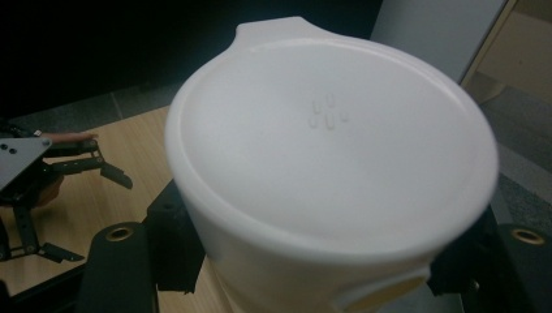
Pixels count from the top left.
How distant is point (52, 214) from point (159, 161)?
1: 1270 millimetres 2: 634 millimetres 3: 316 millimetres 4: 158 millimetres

4

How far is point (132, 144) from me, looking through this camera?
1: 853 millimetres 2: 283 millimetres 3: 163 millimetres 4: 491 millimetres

4

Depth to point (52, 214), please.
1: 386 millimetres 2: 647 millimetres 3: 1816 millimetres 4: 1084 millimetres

1

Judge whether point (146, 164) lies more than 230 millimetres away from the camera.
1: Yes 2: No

1

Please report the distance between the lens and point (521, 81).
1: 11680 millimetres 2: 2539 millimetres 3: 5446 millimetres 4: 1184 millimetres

4

